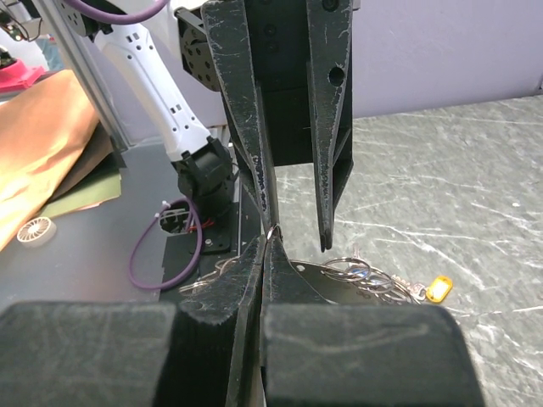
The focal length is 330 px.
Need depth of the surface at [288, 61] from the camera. 17.9 cm
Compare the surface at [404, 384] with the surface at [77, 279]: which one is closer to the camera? the surface at [404, 384]
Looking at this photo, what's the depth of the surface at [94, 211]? 66.6 cm
